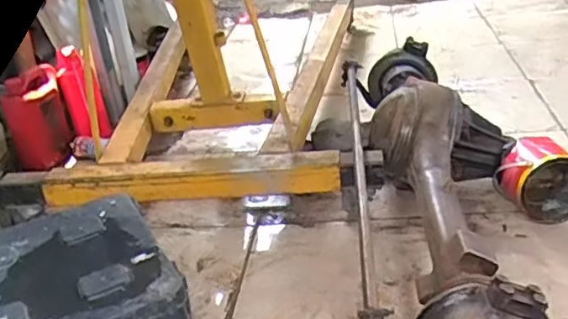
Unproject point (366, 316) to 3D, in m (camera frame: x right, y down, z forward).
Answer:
(0.117, 0.223, 0.861)

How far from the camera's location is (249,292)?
1250 millimetres

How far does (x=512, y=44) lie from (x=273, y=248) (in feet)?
4.687

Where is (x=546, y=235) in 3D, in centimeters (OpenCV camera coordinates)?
(55.3, 16.0, 127.8)

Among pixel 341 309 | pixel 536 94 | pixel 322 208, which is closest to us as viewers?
pixel 341 309

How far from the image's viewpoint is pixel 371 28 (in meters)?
2.744

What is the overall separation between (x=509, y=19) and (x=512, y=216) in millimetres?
1395

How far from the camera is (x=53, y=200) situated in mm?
1412

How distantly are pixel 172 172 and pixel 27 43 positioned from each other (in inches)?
33.52

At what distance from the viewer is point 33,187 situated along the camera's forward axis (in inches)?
55.54

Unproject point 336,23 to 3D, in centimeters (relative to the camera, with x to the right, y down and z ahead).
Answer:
(19.7, -51.3, 228.8)

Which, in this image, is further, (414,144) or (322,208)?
(322,208)

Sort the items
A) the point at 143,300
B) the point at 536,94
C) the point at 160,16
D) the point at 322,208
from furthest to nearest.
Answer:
1. the point at 160,16
2. the point at 536,94
3. the point at 322,208
4. the point at 143,300

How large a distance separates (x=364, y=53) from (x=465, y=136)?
1.187 metres

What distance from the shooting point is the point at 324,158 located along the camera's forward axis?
136.2 centimetres

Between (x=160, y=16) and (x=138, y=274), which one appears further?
(x=160, y=16)

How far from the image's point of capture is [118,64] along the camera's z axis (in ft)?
6.303

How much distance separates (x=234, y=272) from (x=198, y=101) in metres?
0.591

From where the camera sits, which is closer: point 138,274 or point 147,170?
point 138,274

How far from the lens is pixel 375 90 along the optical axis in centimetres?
182.2

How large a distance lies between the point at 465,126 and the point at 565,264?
14.33 inches

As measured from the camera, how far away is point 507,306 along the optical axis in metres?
0.776

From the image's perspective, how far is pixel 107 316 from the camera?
0.876 metres
